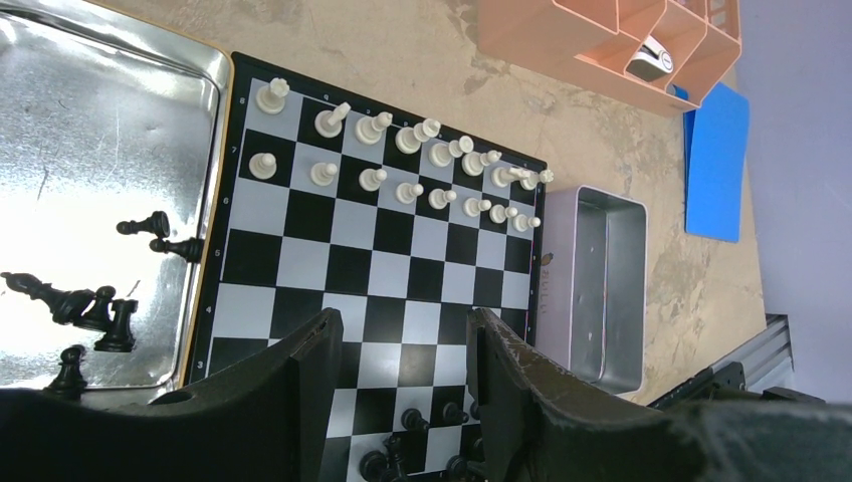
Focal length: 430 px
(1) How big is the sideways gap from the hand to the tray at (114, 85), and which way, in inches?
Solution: 6.7 inches to the left
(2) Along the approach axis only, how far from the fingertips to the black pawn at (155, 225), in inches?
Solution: 3.6 inches
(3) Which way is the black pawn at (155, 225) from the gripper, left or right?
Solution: Left
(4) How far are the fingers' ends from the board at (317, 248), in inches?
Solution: 6.1 inches
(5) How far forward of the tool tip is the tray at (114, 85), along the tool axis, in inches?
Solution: 5.7 inches
